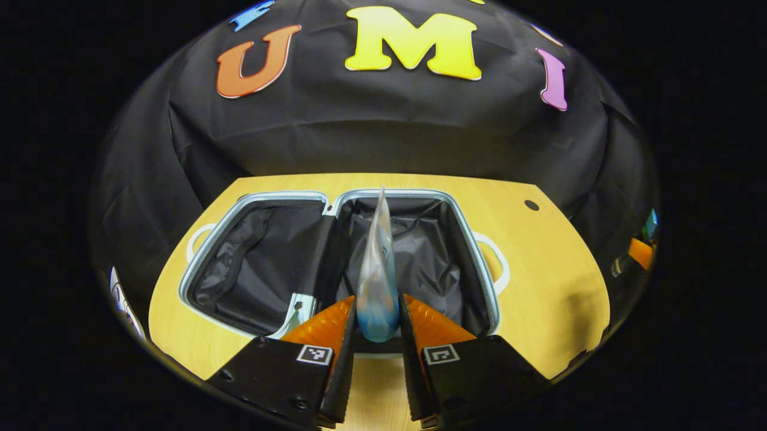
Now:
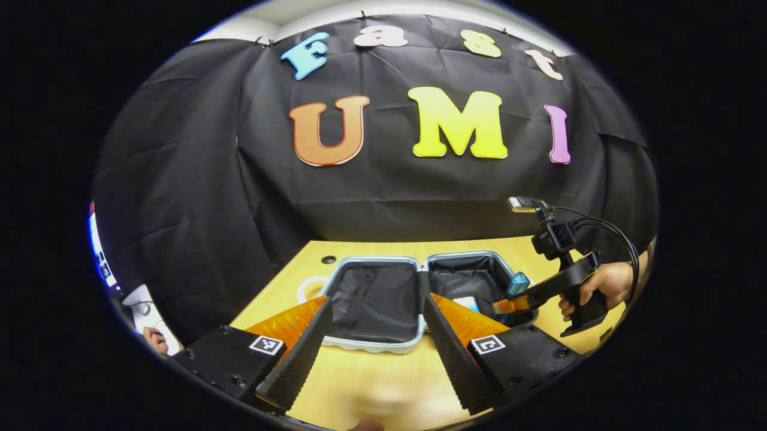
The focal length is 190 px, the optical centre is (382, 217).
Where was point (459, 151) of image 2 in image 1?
[409, 64]
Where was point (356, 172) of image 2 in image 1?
[277, 96]
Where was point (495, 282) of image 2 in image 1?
[444, 243]
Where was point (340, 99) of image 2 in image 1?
[269, 33]
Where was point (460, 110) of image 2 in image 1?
[416, 26]
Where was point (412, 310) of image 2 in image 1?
[294, 276]
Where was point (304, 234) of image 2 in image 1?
[233, 172]
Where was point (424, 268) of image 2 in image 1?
[332, 211]
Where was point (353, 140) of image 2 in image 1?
[275, 65]
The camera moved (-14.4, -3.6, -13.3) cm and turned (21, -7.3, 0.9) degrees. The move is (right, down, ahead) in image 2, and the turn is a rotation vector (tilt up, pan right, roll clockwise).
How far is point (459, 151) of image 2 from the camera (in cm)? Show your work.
Same point in image 1: (409, 64)
Lens distortion: too large to triangulate
Depth ≈ 54.2 cm
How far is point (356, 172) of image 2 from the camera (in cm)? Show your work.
Same point in image 1: (277, 96)
Lens distortion: too large to triangulate
Depth ≈ 61.5 cm
